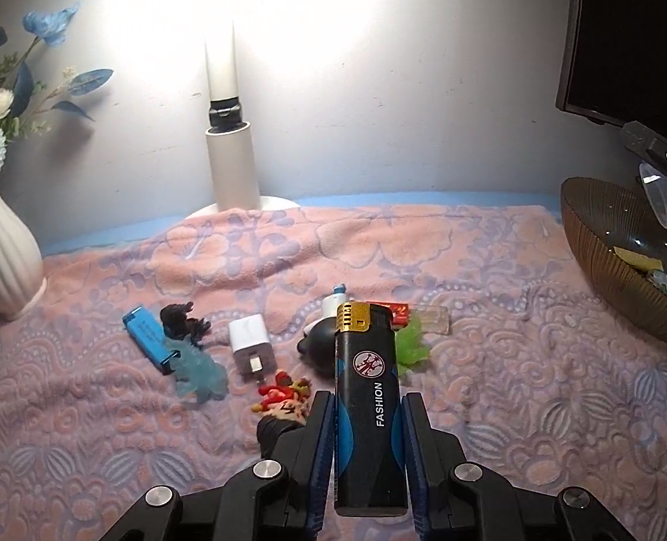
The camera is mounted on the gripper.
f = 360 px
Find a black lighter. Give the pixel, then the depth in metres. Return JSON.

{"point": [367, 388], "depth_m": 0.110}

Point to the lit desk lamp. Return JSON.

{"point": [230, 167]}

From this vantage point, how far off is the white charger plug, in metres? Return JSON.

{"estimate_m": 0.227}

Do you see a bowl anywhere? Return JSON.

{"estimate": true}

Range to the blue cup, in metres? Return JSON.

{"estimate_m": null}

